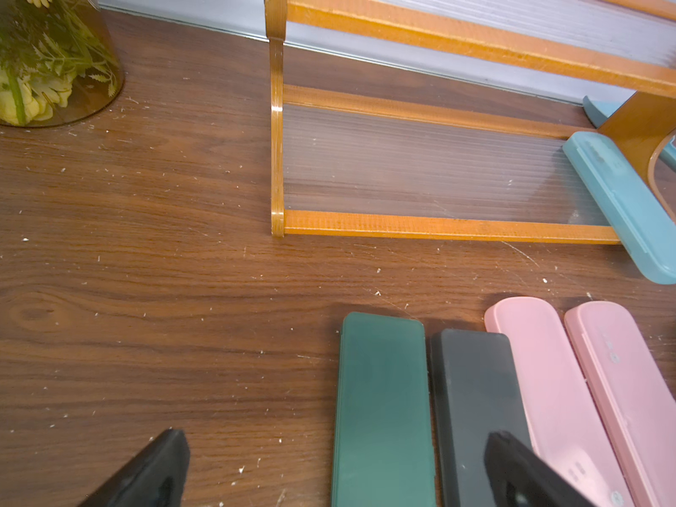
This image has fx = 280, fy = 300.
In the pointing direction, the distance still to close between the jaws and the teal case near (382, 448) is 0.065 m.
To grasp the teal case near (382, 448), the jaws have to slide right.
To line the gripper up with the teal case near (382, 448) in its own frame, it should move 0.026 m to the right and 0.104 m down.
